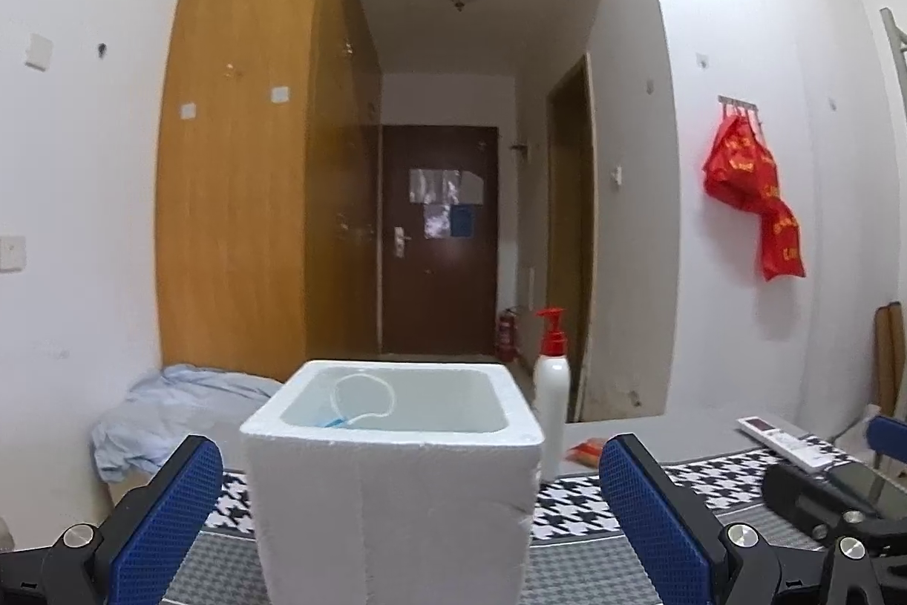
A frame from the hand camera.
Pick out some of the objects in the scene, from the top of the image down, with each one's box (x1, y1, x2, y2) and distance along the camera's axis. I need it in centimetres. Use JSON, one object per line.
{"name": "brown door", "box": [547, 62, 596, 413], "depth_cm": 275.3}
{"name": "red plastic bag", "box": [704, 113, 761, 212], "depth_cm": 119.1}
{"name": "brown door", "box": [382, 125, 498, 356], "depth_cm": 397.8}
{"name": "red plastic bag", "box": [753, 137, 781, 212], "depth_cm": 117.4}
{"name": "white paper sheet", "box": [409, 169, 443, 204], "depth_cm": 392.9}
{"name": "white paper sheet", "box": [455, 170, 485, 205], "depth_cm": 391.8}
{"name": "white paper sheet", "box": [437, 170, 461, 205], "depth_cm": 391.6}
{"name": "red plastic bag", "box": [760, 199, 806, 281], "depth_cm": 123.7}
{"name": "white paper sheet", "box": [423, 204, 451, 239], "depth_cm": 396.0}
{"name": "red fire extinguisher", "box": [495, 308, 518, 363], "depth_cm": 388.2}
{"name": "white pump bottle", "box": [534, 308, 571, 482], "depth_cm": 47.8}
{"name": "light blue cloth", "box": [91, 364, 281, 483], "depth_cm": 128.2}

